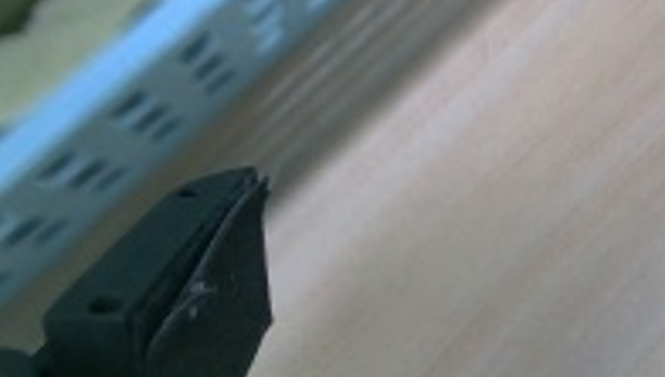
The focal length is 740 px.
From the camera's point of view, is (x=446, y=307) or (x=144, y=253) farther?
(x=446, y=307)

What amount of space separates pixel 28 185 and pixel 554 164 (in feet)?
0.41

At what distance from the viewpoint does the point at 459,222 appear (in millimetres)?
185

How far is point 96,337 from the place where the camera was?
67 mm

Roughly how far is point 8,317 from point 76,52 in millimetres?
63

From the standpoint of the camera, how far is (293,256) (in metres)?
0.18

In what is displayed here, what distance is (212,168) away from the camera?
18.5 cm

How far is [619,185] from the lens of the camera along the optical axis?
18.6 centimetres

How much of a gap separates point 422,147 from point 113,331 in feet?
0.42

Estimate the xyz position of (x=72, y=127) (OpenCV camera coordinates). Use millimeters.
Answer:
(-33, -8, 101)

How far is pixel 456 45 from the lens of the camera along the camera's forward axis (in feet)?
0.62

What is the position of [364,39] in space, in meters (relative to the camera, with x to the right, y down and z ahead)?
(0.009, -0.038, 0.188)

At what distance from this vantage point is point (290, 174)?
185 millimetres

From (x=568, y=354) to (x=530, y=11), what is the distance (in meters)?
0.09

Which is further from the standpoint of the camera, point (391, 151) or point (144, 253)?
point (391, 151)

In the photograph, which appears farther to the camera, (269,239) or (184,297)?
(269,239)

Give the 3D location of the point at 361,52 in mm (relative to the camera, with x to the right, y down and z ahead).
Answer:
(8, -35, 188)

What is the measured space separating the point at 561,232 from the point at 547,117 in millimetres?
30

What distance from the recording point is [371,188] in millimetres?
185

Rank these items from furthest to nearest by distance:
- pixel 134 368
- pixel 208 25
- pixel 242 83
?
pixel 242 83, pixel 208 25, pixel 134 368

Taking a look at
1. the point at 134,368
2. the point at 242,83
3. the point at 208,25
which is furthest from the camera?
the point at 242,83

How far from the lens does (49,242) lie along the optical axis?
157mm

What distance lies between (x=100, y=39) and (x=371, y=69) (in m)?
0.06
